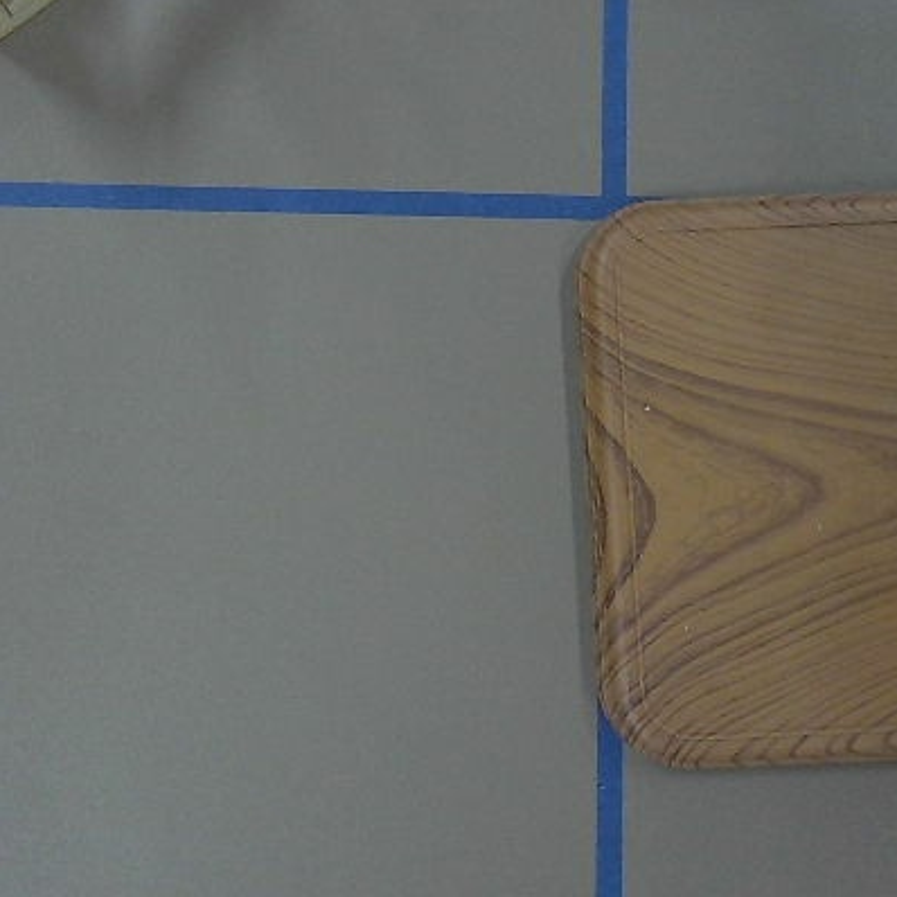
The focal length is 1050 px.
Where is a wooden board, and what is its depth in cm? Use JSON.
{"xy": [850, 395], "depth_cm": 40.3}
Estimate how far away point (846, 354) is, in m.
0.404
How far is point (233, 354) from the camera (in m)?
0.419
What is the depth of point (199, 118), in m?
0.428
